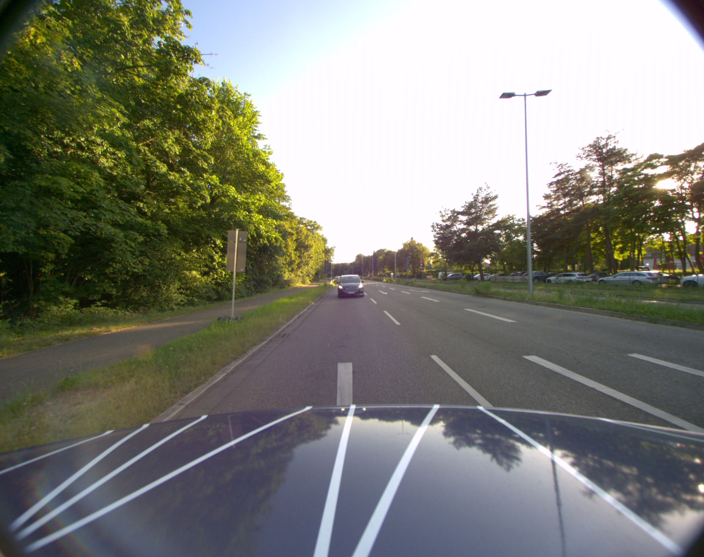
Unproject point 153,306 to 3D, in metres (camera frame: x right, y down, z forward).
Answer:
(-8.04, 1.03, 9.94)

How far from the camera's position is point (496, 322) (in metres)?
7.98

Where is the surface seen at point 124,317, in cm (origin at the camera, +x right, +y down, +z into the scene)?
(-818, 129, 883)

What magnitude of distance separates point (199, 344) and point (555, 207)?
6049 cm

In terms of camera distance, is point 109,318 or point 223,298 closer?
point 109,318

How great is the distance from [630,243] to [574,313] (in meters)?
40.1

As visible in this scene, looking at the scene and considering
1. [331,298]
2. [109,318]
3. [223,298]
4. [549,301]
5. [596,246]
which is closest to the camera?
[109,318]

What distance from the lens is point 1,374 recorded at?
13.8 feet

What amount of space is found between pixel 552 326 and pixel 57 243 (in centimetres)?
1418

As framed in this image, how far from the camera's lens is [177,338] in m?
6.72

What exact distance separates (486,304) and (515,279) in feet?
94.3

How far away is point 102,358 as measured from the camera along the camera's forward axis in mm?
5096

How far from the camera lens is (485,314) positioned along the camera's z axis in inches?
377

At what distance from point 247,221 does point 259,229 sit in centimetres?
140

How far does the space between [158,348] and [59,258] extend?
4.81 metres

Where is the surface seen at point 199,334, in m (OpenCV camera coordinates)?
(-4.43, 1.53, 7.12)

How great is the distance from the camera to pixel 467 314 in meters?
9.62

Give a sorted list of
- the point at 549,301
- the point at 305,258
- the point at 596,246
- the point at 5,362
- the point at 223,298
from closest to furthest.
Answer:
1. the point at 5,362
2. the point at 549,301
3. the point at 223,298
4. the point at 305,258
5. the point at 596,246

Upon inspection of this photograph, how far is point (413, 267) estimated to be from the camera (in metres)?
77.8

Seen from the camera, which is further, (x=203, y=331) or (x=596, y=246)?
(x=596, y=246)

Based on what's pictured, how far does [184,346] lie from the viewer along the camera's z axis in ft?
17.3

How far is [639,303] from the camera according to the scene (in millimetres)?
8017

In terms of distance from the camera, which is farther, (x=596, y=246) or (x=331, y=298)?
(x=596, y=246)
